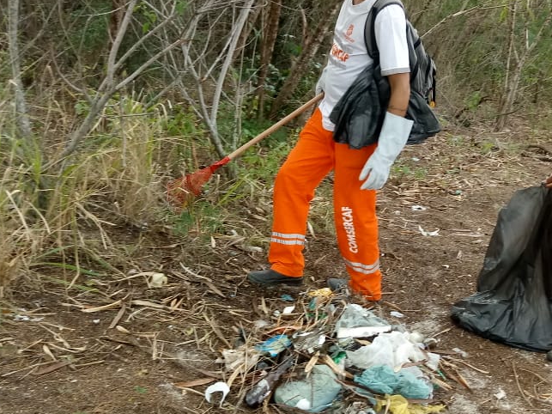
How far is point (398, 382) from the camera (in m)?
2.943
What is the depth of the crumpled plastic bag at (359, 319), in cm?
328.7
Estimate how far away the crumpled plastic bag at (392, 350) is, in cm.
306.4
